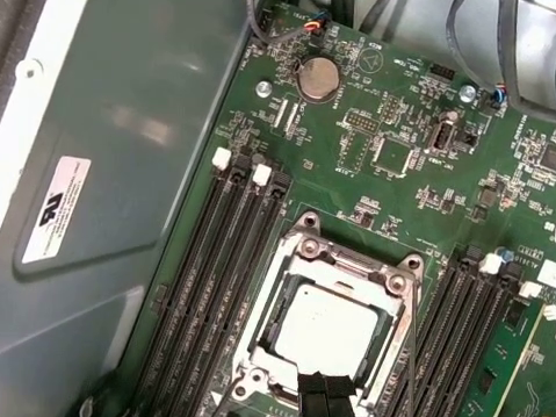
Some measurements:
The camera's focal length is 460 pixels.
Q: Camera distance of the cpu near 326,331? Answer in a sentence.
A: It's about 22.2 cm away.
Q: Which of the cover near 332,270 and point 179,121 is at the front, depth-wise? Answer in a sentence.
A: That's point 179,121.
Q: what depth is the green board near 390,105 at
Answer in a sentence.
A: The depth is 22.6 cm.
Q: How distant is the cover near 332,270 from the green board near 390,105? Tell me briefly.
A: About 8.7 cm, straight-line.
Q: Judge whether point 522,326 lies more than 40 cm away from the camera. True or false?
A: False
